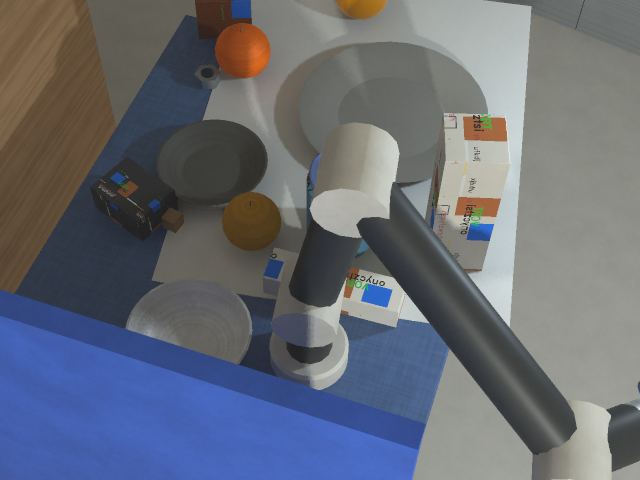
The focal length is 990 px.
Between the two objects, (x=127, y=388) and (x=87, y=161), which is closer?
(x=127, y=388)

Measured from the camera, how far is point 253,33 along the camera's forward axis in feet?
4.525

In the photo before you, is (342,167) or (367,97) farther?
(367,97)

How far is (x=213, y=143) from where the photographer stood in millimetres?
1347

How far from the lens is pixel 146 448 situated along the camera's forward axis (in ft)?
2.746

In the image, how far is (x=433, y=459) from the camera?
1.860 m

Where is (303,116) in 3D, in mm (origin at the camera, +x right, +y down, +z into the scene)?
(-23, -170, 1360)

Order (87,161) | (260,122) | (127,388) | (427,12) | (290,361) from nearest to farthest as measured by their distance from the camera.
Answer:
(127,388) < (290,361) < (260,122) < (427,12) < (87,161)

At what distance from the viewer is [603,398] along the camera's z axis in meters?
1.938

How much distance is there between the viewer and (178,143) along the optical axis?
4.376ft

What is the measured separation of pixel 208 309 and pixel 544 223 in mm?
1181

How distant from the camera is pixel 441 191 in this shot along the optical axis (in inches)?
43.71

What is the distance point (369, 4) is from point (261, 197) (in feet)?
1.310

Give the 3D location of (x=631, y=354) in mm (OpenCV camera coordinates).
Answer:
(630, 232, 1995)

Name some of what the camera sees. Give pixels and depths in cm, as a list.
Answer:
- plate [390,99]: 140.1 cm

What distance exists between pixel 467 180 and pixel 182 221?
0.387 metres

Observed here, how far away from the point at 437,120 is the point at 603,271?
88.5cm

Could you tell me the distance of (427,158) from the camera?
4.374ft
